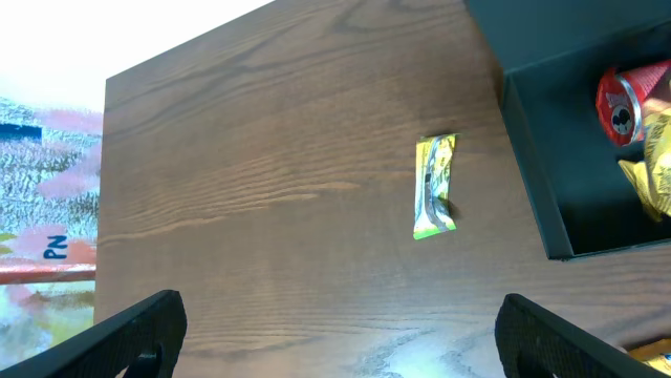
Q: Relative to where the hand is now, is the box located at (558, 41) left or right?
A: right
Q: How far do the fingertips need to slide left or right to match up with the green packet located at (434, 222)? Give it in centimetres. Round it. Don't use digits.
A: right eleven centimetres
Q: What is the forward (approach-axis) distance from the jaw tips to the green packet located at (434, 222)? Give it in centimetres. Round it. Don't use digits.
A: twenty-five centimetres
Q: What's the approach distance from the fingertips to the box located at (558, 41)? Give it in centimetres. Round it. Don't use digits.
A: twenty-eight centimetres
